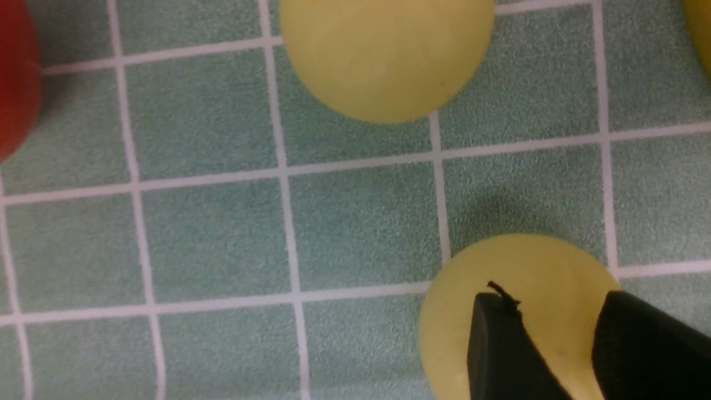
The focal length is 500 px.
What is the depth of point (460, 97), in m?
0.146
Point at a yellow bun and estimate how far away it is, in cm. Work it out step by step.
Pixel: (386, 54)
Edges: (290, 61), (480, 61)
Apparent size = 480 - 290 = 190 px
Physical size ≈ 4.8 cm
Depth = focal length * physical size / apparent size = 500 * 4.8 / 190 = 12.6 cm
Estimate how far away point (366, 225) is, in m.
0.152
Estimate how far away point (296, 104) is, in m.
0.151
